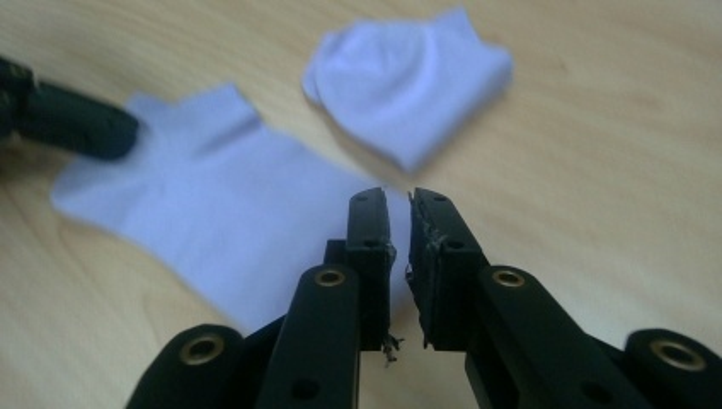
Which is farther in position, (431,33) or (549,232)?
(431,33)

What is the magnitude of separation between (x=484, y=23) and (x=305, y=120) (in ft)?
0.428

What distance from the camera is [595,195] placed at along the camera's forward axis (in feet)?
0.566

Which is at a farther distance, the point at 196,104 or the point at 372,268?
the point at 196,104

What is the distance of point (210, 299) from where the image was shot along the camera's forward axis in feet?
0.501

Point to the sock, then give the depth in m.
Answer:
[230, 205], 0.170 m

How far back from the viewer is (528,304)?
6.1 centimetres

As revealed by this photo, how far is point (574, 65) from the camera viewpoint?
0.211 metres

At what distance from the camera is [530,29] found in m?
0.226

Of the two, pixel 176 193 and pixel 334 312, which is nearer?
pixel 334 312

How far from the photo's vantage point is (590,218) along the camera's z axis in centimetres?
16.7

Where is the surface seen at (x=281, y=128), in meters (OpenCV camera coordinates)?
(-0.041, -0.039, 0.194)

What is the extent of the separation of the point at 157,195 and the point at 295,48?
116 mm

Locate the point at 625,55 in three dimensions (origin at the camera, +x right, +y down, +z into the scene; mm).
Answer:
(155, -87, 214)

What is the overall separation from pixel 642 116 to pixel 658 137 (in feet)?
0.045

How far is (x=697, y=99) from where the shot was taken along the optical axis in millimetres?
198

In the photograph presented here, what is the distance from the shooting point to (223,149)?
18.3 centimetres

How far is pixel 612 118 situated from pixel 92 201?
26.1cm
